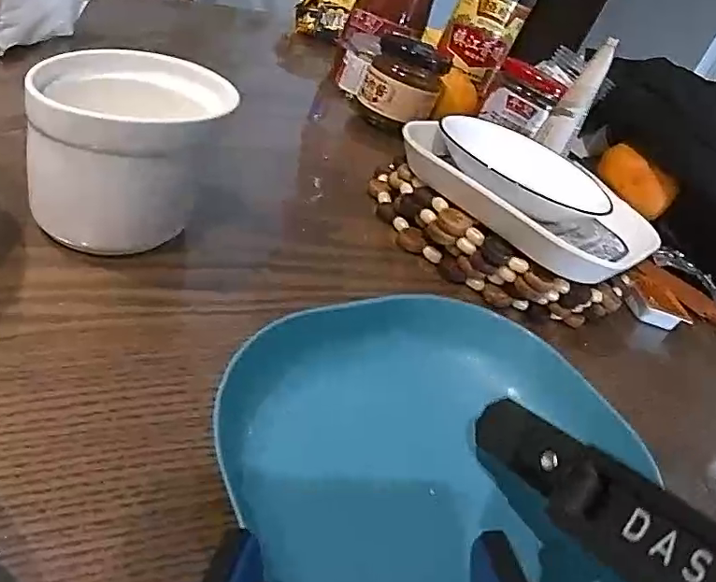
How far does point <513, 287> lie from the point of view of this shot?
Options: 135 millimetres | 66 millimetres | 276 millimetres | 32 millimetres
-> 276 millimetres
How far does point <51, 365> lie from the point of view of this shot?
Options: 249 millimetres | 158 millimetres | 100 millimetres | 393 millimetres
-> 158 millimetres
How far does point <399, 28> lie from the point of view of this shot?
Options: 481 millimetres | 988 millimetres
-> 481 millimetres
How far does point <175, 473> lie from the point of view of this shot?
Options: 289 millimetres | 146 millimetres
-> 146 millimetres
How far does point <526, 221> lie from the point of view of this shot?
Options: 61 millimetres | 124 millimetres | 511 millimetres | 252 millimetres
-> 252 millimetres
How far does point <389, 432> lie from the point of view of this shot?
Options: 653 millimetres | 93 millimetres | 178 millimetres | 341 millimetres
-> 178 millimetres
